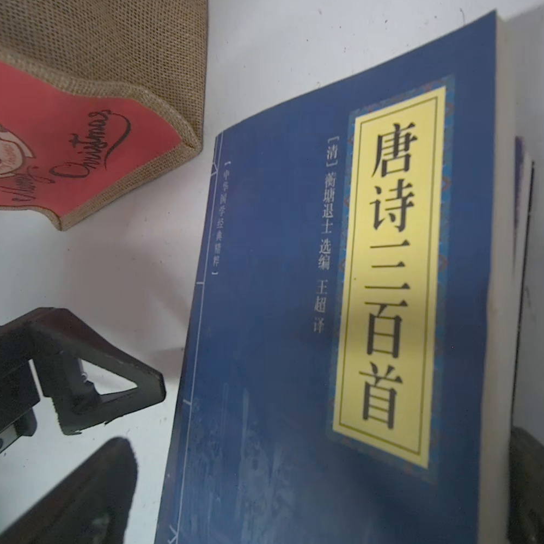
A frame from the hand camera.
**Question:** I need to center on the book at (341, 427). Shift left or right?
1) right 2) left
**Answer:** 1) right

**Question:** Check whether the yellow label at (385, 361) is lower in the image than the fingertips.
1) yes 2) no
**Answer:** 2) no

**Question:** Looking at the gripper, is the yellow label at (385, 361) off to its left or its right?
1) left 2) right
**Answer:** 2) right

